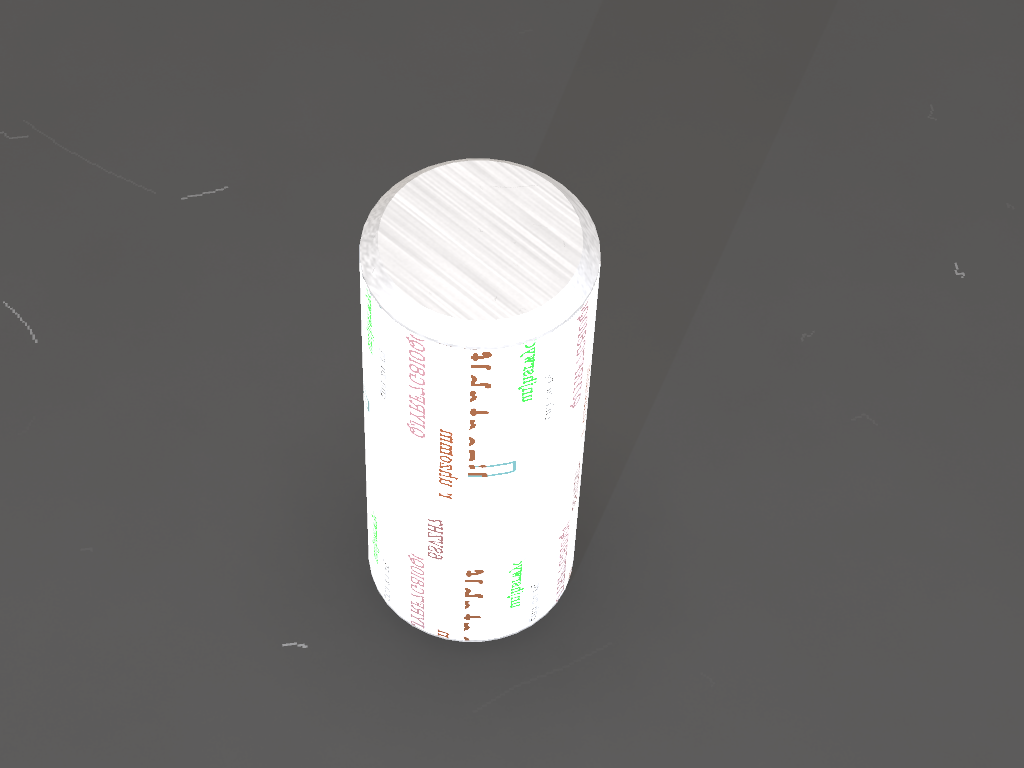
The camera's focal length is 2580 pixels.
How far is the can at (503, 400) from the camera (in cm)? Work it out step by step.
Actual size ≈ 5.1 cm
Edges: (364, 400), (587, 400)
Size in the image = 587 − 364 = 223 px
Depth = focal length × actual size / size in the image = 2580 × 5.1 / 223 = 59.0 cm
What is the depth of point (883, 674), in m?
0.657
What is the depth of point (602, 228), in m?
0.739
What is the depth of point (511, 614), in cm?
64.7
